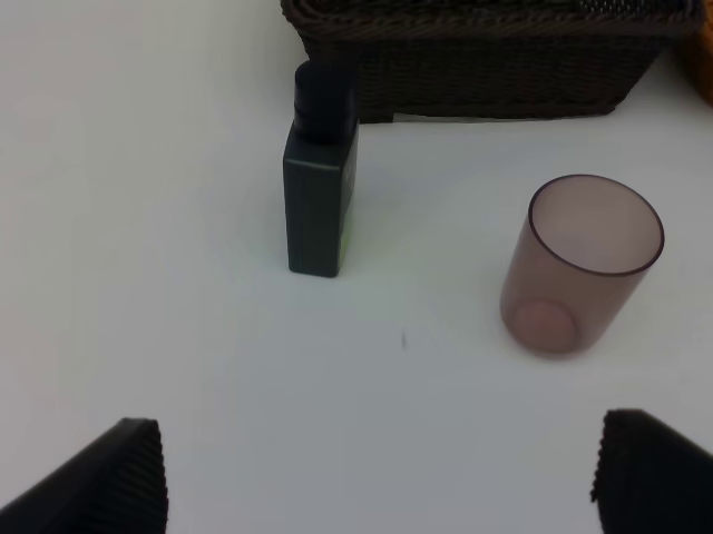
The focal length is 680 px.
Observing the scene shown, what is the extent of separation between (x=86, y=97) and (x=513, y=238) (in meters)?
0.36

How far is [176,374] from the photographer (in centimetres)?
40.1

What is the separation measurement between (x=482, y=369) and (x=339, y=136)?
0.536 feet

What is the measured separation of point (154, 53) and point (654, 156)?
426 mm

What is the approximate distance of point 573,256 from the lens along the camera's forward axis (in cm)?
40.7

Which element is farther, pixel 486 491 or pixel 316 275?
pixel 316 275

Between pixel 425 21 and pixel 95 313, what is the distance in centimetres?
28.6

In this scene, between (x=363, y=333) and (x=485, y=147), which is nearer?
(x=363, y=333)

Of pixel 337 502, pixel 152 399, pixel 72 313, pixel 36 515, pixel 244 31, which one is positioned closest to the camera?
pixel 36 515

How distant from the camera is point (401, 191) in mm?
502

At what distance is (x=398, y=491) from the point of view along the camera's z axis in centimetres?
36.0

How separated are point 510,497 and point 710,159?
1.086 ft

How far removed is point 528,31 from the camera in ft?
1.51

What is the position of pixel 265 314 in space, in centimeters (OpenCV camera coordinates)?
(-5.6, 3.3, 43.0)

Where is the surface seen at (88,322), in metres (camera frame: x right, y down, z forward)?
(-0.165, 0.037, 0.423)

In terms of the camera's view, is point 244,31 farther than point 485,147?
Yes

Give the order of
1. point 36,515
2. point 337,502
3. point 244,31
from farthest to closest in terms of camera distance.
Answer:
point 244,31 > point 337,502 > point 36,515

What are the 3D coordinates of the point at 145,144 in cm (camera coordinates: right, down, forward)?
(-16.1, -9.1, 52.6)

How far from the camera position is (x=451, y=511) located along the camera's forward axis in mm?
354

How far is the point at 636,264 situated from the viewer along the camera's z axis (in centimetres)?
36.5

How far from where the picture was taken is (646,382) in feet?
1.33

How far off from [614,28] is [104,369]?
395mm

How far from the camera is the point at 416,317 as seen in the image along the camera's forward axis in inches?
16.96
